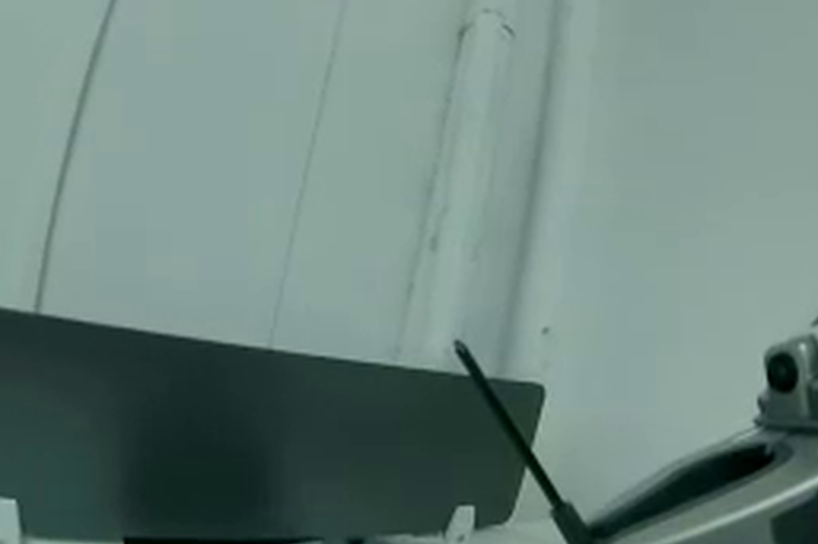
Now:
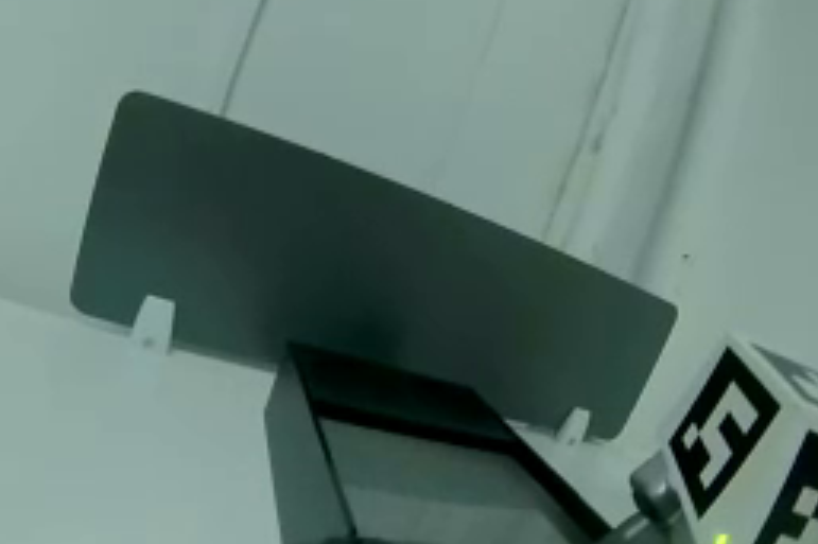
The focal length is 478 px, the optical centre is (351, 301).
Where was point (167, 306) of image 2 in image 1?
[9, 505]
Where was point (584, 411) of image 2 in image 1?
[467, 508]
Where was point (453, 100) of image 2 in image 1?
[281, 226]
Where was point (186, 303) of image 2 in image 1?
[28, 499]
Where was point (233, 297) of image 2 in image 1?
[75, 484]
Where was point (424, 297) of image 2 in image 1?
[272, 446]
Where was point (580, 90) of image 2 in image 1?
[414, 188]
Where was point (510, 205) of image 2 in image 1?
[359, 317]
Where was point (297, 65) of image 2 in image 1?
[112, 221]
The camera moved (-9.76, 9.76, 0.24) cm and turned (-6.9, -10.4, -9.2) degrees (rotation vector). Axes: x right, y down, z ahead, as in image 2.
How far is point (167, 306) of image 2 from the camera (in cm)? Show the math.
Match in image 1: (9, 505)
Lens distortion: too large to triangulate
Estimated depth ≈ 48.4 cm
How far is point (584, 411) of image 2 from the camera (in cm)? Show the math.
Match in image 1: (467, 508)
Lens distortion: too large to triangulate
Estimated depth ≈ 67.2 cm
